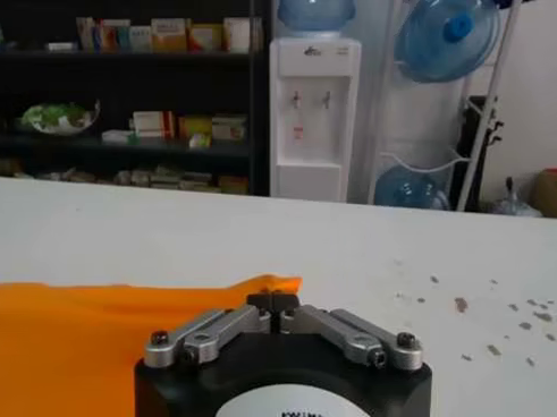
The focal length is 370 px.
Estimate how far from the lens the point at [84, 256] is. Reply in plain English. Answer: Estimated at 0.34 m.
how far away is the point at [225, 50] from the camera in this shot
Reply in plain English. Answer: It's about 1.48 m away.
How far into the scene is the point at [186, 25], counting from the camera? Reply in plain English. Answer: I'd estimate 1.49 m.
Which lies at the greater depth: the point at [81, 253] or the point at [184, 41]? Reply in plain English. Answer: The point at [184, 41], by depth.
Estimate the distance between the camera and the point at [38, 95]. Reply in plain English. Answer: Depth: 1.78 m.
